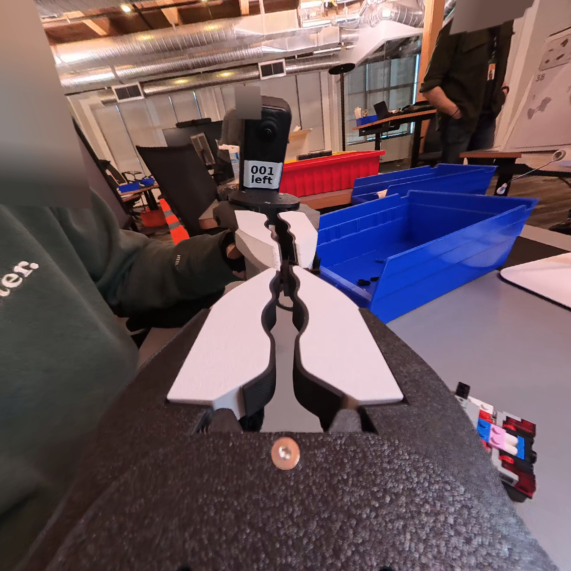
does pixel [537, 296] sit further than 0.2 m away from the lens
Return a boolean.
true
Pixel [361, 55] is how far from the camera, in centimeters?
491 cm
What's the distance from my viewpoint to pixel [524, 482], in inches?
6 in
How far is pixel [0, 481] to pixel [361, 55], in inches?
276 in
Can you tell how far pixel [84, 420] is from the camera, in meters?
0.21 m
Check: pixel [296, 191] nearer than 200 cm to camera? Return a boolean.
true
